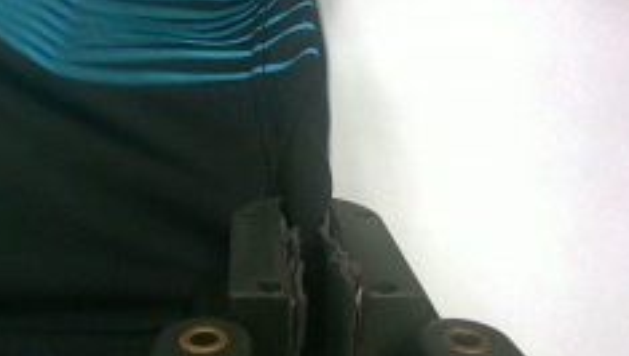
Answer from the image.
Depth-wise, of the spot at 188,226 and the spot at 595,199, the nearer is the spot at 188,226.
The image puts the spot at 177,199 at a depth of 5.8 inches.
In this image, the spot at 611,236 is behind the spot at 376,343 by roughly 3.4 inches.
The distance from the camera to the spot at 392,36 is 7.7 inches.
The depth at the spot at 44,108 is 6.5 inches.
